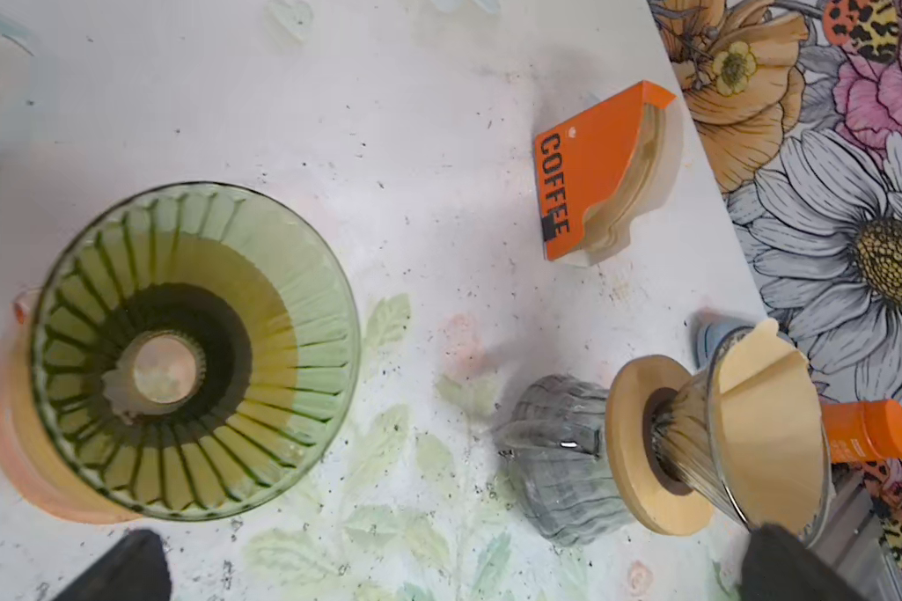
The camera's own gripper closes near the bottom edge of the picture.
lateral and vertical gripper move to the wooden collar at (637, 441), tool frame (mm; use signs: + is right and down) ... [109, 176]
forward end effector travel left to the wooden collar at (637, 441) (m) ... 0.198
